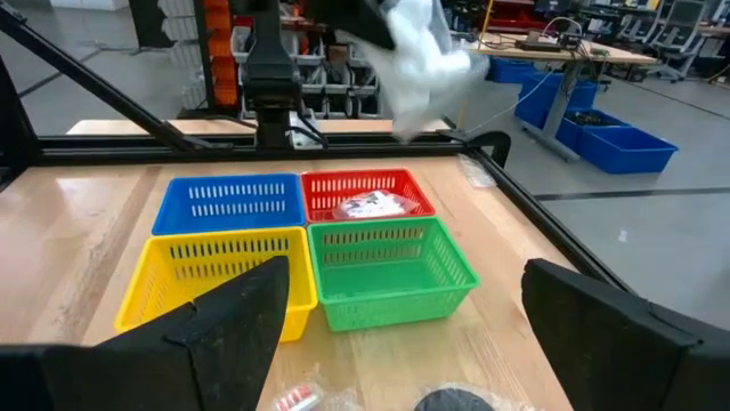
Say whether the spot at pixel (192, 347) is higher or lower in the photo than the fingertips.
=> lower
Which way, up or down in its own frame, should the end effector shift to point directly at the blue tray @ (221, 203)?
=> down
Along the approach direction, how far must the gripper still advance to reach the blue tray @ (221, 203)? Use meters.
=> approx. 0.346 meters
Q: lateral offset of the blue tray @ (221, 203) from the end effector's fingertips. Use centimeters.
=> 19.8 centimeters to the left
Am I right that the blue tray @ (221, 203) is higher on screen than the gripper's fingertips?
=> yes
